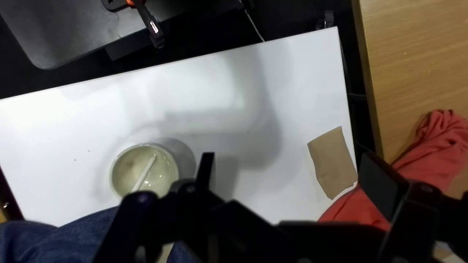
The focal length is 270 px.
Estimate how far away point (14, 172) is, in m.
0.515
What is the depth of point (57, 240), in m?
0.526
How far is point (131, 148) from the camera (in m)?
0.502
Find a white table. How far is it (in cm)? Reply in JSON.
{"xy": [255, 109], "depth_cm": 61.8}
